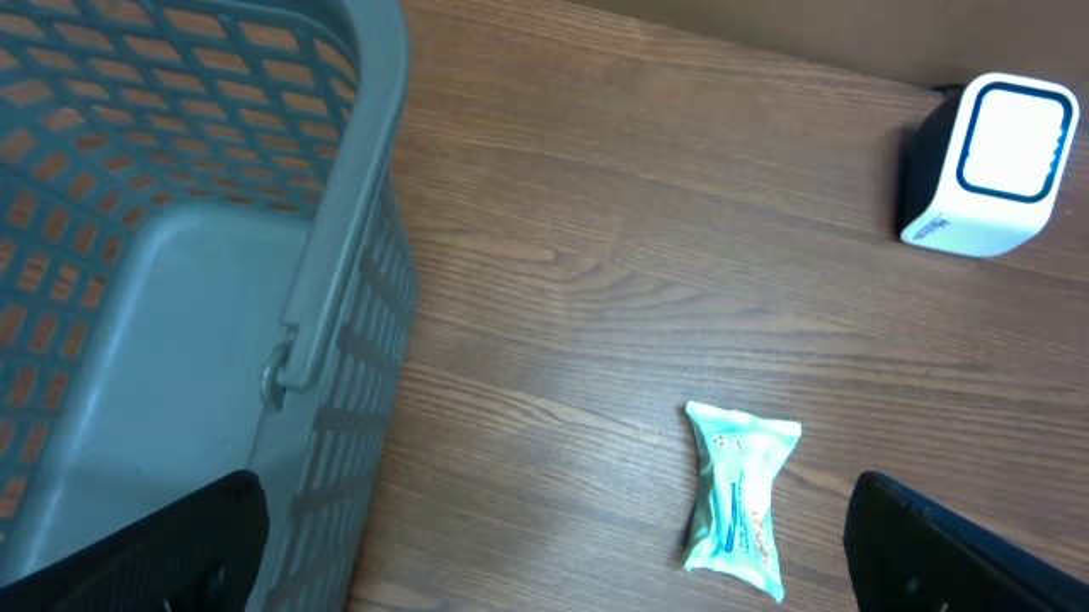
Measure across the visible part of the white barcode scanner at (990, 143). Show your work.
Physical span ≈ 14.0 cm
Edges: (963, 253), (1008, 75)
Apparent span = √((1008 − 963)² + (253 − 75)²) = 184 px
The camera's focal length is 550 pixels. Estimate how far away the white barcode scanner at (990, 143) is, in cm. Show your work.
Distance = focal length × physical span ÷ apparent span = 550 × 14.0 ÷ 184 = 41.8 cm
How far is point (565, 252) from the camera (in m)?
0.48
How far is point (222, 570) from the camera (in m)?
0.08
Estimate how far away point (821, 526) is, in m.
0.42
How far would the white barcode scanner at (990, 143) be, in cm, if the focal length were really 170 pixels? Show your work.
Distance = focal length × physical span ÷ apparent span = 170 × 14.0 ÷ 184 = 12.9 cm
